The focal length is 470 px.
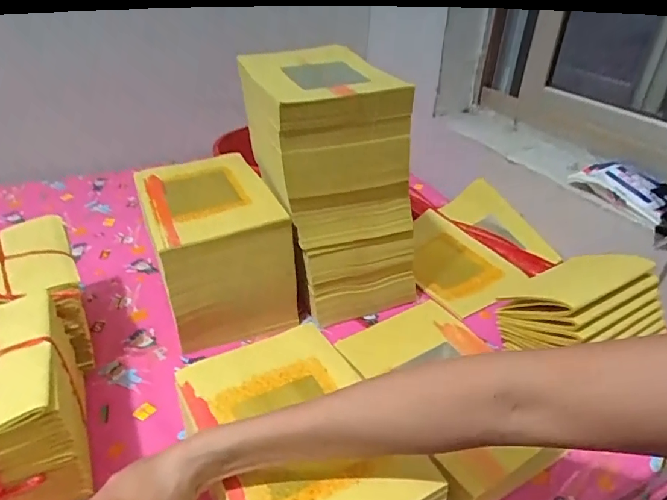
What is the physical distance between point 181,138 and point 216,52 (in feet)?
1.512

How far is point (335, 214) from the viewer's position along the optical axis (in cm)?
58.3

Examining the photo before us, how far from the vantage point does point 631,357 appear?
27.3 cm

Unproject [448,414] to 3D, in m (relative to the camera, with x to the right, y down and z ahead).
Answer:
(0.081, 0.116, 0.330)

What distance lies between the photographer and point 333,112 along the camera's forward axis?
20.07 inches

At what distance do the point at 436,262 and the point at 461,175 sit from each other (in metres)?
0.276

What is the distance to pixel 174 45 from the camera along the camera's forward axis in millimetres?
989

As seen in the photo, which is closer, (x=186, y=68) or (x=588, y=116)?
(x=588, y=116)

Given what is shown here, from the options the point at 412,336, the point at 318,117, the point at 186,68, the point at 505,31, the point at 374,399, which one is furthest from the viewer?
the point at 186,68

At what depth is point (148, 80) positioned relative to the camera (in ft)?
3.789

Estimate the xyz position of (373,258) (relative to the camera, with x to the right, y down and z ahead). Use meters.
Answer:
(0.052, 0.012, 0.621)

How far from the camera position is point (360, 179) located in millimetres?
565

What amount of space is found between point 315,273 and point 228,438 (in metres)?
0.291

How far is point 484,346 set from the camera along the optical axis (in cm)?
59.8

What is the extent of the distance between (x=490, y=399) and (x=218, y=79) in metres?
0.900

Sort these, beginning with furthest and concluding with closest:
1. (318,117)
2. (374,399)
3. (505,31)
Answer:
(505,31) > (318,117) > (374,399)

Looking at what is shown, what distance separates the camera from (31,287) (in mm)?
510

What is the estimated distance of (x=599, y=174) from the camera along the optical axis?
27.05 inches

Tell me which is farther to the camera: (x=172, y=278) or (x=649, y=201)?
(x=649, y=201)

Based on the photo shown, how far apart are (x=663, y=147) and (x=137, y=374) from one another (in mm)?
793

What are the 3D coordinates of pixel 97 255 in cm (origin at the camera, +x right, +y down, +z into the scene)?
(-40.3, 1.0, 80.1)

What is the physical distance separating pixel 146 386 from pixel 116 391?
33 millimetres

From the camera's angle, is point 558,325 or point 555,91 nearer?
point 558,325
